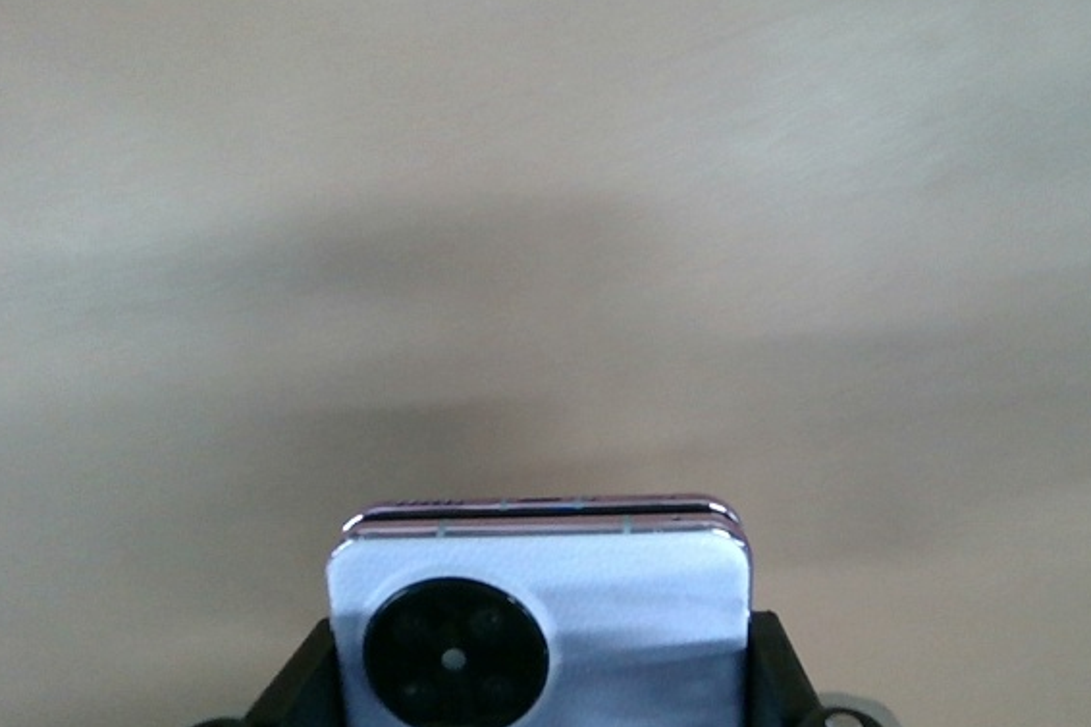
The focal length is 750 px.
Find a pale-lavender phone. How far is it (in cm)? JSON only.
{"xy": [536, 641], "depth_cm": 12.1}
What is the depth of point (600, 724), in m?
0.126
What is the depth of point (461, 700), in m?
0.123
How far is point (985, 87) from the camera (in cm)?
24.2
